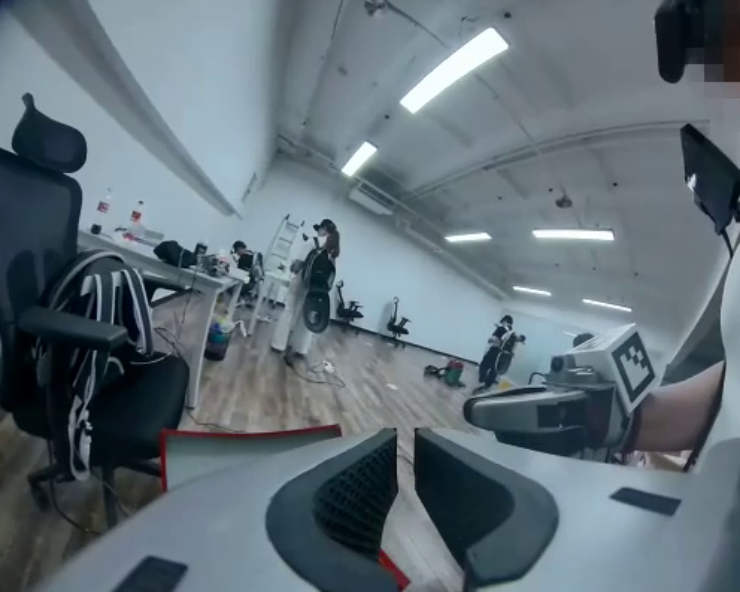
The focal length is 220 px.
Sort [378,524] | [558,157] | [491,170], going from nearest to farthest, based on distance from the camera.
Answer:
[378,524] < [558,157] < [491,170]

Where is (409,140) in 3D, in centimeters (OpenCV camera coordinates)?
(54.9, -245.0, 319.2)

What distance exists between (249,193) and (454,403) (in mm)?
5063

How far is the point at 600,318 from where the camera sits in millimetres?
4019

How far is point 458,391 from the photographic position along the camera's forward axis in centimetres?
335.4

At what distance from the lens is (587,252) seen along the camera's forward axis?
11.923ft

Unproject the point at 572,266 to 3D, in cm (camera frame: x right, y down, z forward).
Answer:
(509.6, -90.5, 445.2)

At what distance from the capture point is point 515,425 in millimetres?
152

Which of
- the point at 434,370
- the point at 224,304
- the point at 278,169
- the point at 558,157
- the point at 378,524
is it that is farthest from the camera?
the point at 278,169

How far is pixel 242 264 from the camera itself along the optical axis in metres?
3.500

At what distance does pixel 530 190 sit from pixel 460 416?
370.9cm

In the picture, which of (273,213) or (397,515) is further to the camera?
(273,213)

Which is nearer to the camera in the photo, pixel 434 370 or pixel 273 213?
pixel 434 370

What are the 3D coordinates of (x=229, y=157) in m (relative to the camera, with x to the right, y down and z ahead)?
(-1.736, -1.696, 2.395)

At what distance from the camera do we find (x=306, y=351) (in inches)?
101.92

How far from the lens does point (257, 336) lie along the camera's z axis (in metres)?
2.642

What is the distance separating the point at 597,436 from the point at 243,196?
4817 mm

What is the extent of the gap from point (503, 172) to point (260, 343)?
4.204m

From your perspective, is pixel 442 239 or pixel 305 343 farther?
pixel 442 239

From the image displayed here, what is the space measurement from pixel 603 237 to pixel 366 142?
344.9 centimetres

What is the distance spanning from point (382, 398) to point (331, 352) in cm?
115.7

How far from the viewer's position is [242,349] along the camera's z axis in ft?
6.928

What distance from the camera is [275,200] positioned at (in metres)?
4.588
